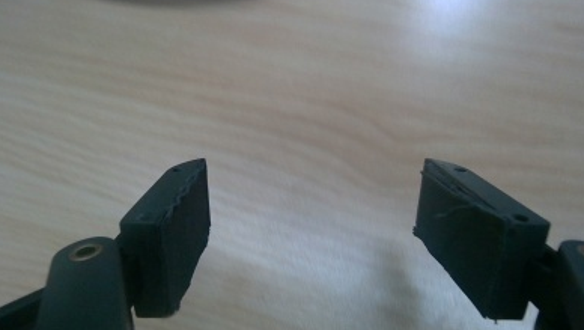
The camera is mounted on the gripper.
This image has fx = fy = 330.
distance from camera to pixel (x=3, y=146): 16.5 centimeters
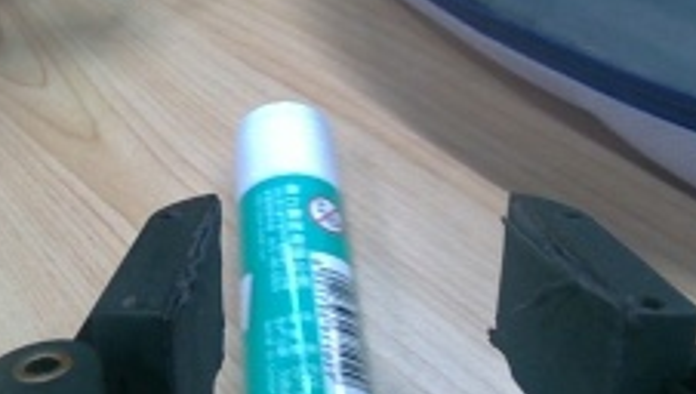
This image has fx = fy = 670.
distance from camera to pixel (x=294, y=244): 14.0 centimeters
